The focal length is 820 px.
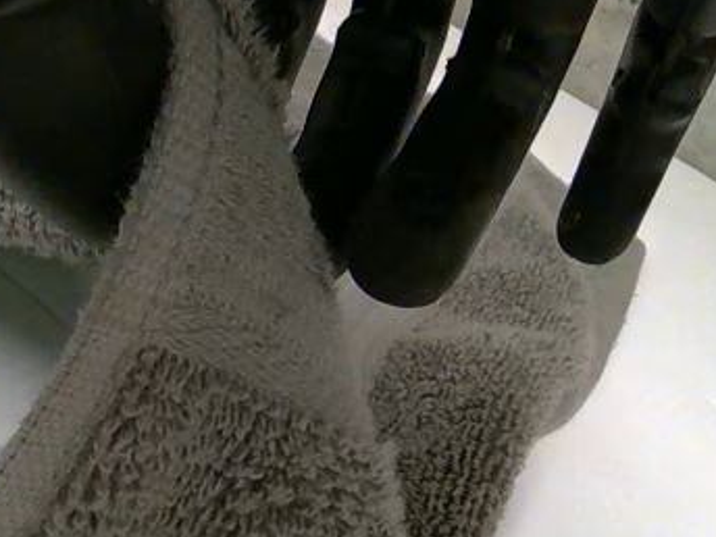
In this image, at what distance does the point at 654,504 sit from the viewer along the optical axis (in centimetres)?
24.2

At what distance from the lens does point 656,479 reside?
0.830 feet

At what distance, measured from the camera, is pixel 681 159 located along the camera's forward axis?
2.125 ft

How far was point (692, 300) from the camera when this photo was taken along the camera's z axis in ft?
1.30

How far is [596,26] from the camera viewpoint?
25.40 inches

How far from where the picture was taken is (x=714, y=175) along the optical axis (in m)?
0.64

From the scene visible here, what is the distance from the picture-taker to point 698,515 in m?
0.25

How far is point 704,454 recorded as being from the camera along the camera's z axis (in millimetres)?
279
